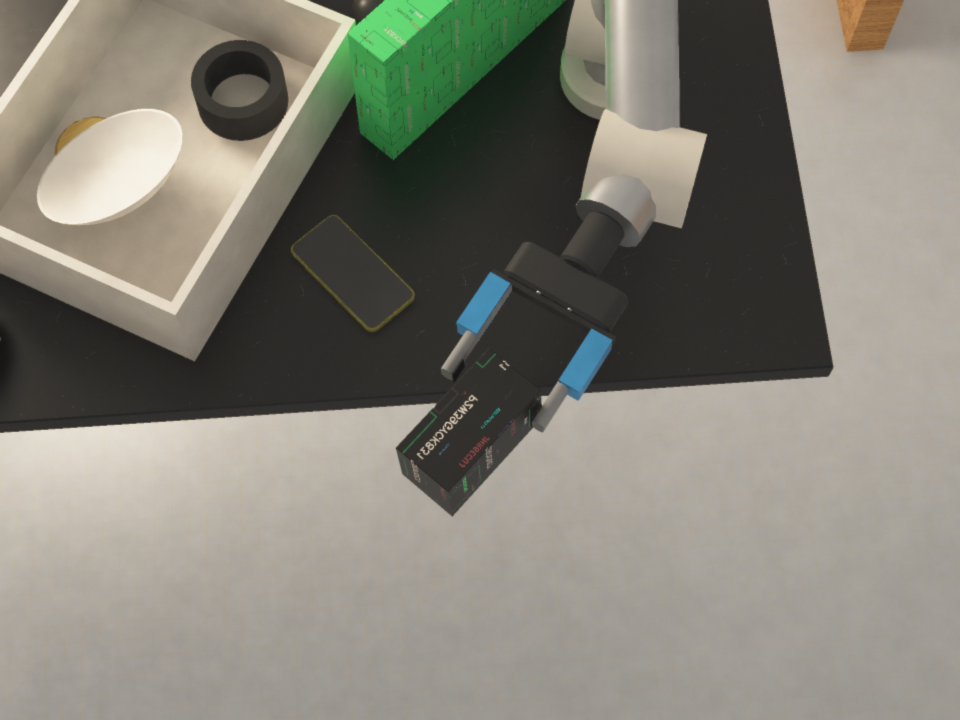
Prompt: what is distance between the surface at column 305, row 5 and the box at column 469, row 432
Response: Close to 60cm.

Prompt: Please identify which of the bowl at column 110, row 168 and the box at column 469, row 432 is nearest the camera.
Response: The box, by the look of it.

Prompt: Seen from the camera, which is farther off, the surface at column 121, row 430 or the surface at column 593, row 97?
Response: The more distant is the surface at column 121, row 430.

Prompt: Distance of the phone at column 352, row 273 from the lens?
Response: 173cm or so.

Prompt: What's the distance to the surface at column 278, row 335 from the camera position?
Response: I'd estimate 171cm.

